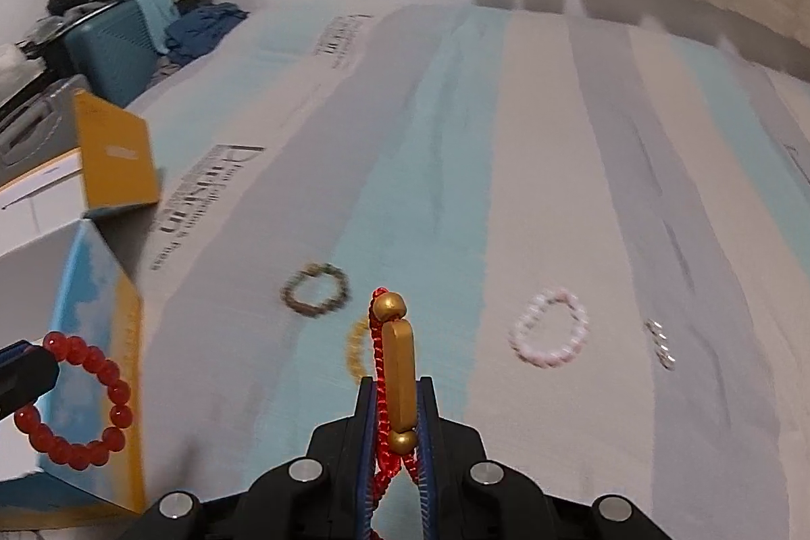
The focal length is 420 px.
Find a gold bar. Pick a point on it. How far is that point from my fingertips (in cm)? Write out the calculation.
Where the fingertips would meet: at (404, 403), depth ≈ 12.9 cm
Gold bar: at (398, 344), depth ≈ 10.0 cm
Ahead = object depth - fingertip depth = 10.0 - 12.9 = -2.9 cm
Right of the fingertips ≈ -0.2 cm
Down from the fingertips ≈ -2.3 cm
Total distance = √(ahead² + right² + down²) = √((-2.9)² + (-0.2)² + (-2.3)²) = 3.7 cm
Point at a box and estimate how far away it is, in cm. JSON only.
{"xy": [64, 280], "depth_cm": 23.7}
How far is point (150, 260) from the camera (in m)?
0.408
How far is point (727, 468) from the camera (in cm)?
22.7
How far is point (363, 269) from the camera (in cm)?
38.4
